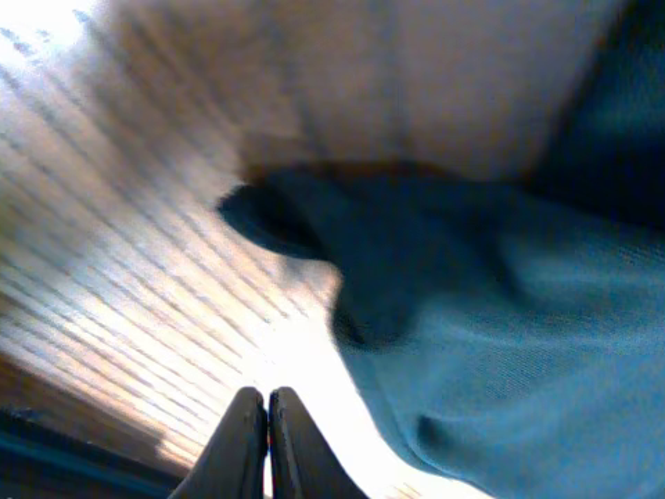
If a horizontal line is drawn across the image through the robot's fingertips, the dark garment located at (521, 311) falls above it.
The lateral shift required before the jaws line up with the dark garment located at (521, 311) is 6 centimetres to the right.
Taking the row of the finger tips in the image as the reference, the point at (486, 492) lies below it.
